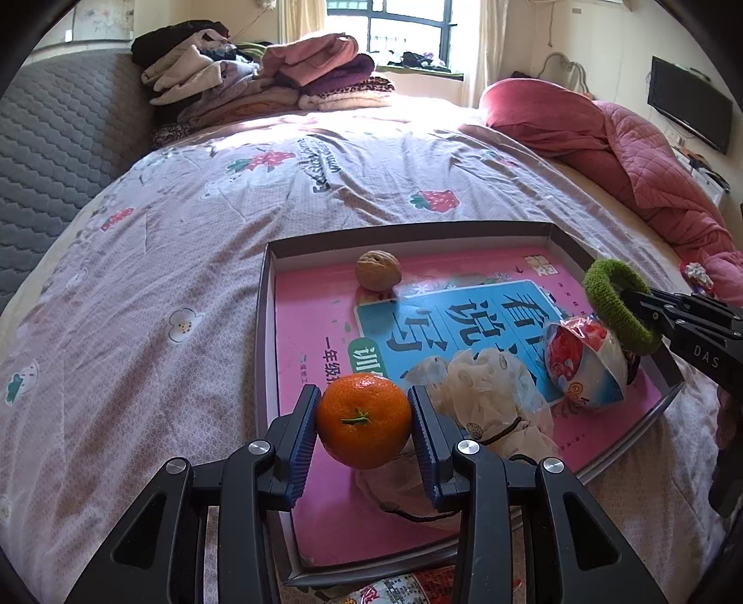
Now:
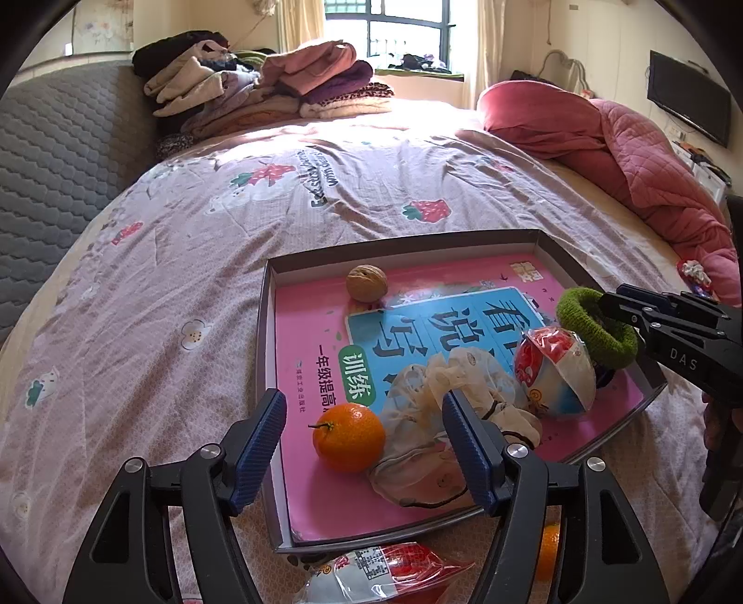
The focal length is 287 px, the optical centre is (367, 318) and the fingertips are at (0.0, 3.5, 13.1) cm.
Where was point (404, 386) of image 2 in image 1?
[422, 382]
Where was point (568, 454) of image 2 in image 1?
[597, 454]
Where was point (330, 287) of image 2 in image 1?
[336, 275]
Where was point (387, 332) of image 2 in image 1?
[402, 324]
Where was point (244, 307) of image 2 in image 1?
[241, 295]
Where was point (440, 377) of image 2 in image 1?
[463, 376]
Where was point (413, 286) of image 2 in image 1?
[427, 276]
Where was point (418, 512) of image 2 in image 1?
[435, 528]
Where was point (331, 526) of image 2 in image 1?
[344, 548]
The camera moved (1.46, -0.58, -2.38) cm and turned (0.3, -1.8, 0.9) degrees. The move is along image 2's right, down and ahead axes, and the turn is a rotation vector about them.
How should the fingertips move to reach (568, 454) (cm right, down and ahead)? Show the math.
Same point in image 1: (597, 454)
Lens distortion: too large to triangulate
Estimated depth ≈ 14.2 cm
Right of the camera ≈ 13.5 cm
Down from the camera ≈ 9.1 cm
From the fingertips = (right, down, depth) - fingertips = (13.5, 9.1, 14.2) - (0.0, 3.5, 13.1) = (13.5, 5.6, 1.1) cm
Between the fingers? no
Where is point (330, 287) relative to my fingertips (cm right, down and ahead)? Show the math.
Same point in image 1: (336, 275)
Lens distortion: small
Corrected for the turn = (336, 275) rotated by (-0.3, 1.8, -0.9) degrees = (344, 277)
Shift in x = 344 - 330 = 14 px
Pixels from centre = 344 - 367 = -23 px
Depth = (focal length · move right - pixels from centre · move ahead) / shift = (287 · 1.46 - (-23) · (-2.38)) / 14 = (419.02 - 54.74) / 14 = 364.28 / 14 = 26.0 cm
Right of the camera = (x - centre x) · depth / focal length = (330 - 367) · 26.0 / 287 = -3.4 cm
Down from the camera = (y - centre y) · depth / focal length = (287 - 318) · 26.0 / 287 = -2.8 cm
From the fingertips = (right, down, depth) - fingertips = (-3.4, -2.8, 26.0) - (0.0, 3.5, 13.1) = (-3.4, -6.3, 12.9) cm
Between the fingers? no
